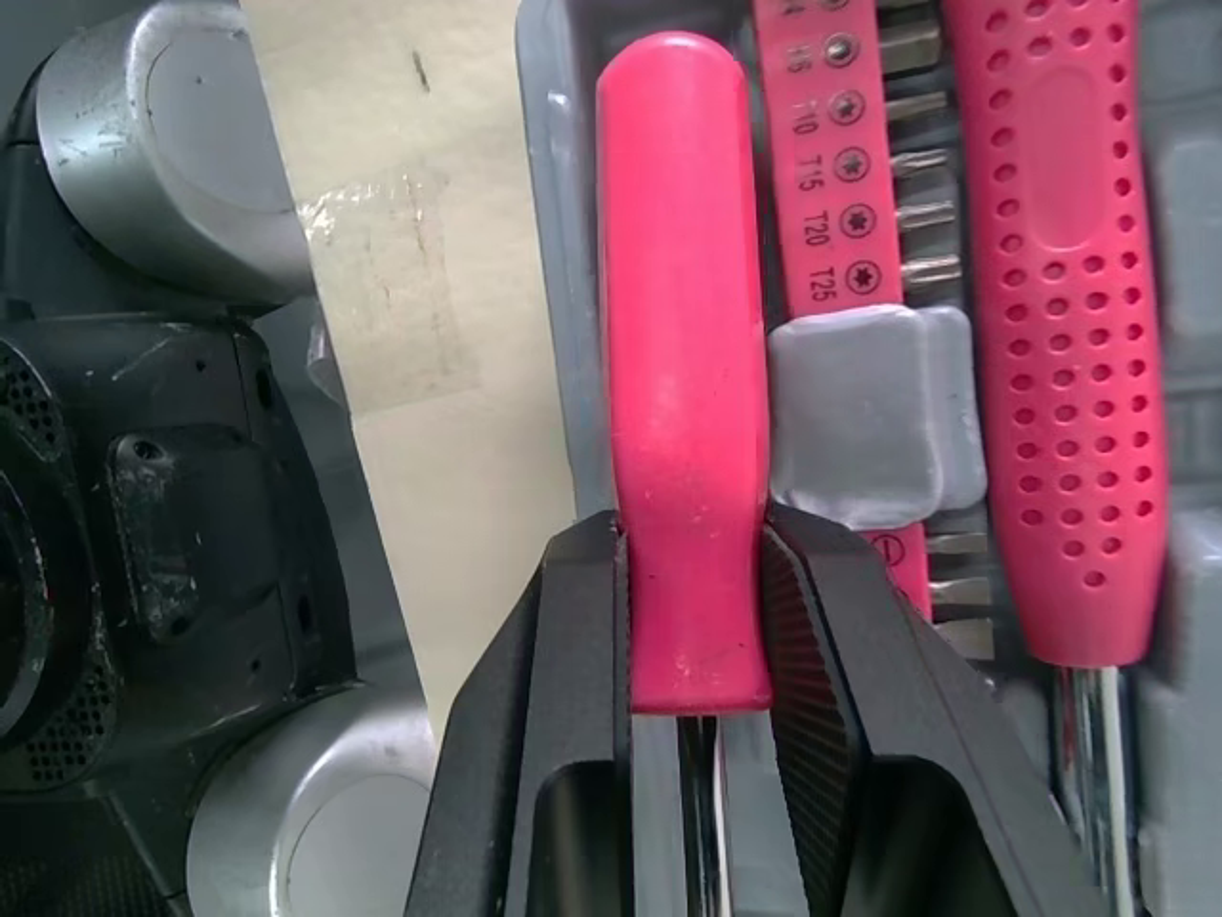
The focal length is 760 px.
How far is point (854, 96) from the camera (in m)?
0.106
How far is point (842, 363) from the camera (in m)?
0.110
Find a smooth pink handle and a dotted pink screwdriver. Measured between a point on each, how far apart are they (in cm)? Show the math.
Smooth pink handle: pixel (673, 287), depth ≈ 9.3 cm
Dotted pink screwdriver: pixel (1060, 287), depth ≈ 10.2 cm
Difference in the image plane ≈ 5.4 cm
Depth difference = 10.2 − 9.3 = 0.9 cm
Straight-line distance = √(difference in the image plane² + depth difference²) = √(5.4² + 0.9²) = 5.5 cm
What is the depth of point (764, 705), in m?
0.087
